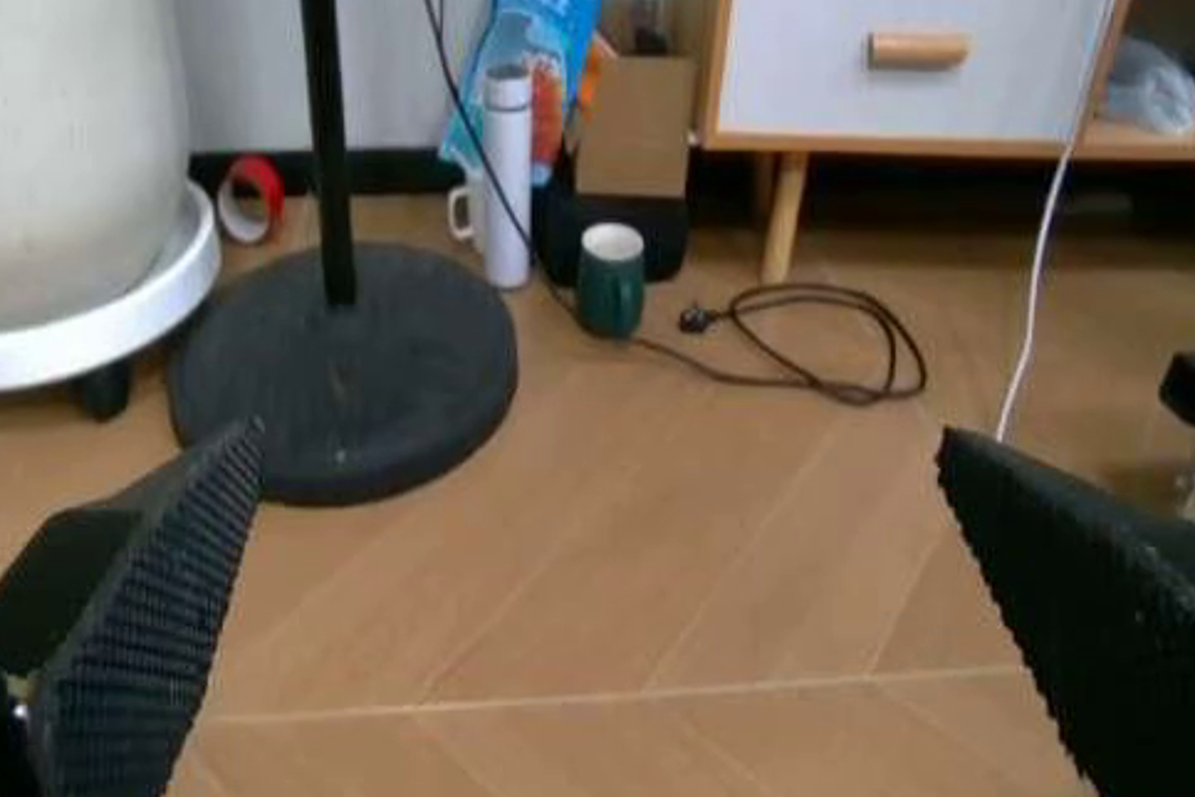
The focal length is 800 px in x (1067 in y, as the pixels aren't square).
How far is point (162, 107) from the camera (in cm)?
89.9
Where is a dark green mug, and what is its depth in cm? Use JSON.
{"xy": [609, 280], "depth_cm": 101.8}
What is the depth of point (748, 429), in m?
0.94
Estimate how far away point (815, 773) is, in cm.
64.8
